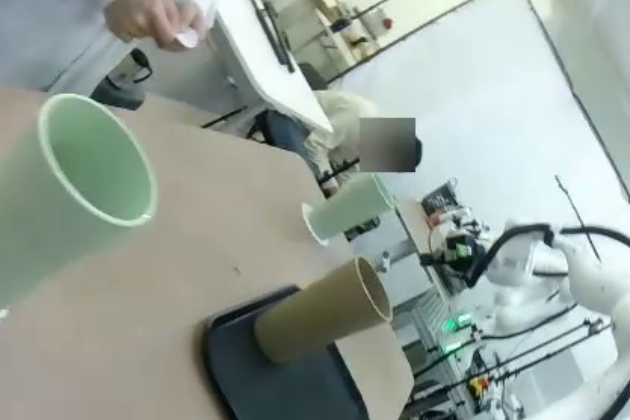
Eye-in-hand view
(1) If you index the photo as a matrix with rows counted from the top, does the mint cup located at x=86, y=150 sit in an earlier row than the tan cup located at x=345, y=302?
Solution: Yes.
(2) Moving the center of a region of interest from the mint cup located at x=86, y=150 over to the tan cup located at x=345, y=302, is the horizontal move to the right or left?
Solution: Right.
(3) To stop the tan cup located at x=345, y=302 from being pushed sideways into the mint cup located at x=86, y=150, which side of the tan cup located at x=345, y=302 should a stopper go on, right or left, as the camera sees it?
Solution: Left.
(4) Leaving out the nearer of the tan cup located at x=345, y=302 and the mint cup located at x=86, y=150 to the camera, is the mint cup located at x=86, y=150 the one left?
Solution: No.
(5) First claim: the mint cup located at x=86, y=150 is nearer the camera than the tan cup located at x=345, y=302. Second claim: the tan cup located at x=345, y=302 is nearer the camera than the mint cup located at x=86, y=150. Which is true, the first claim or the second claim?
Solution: The first claim.
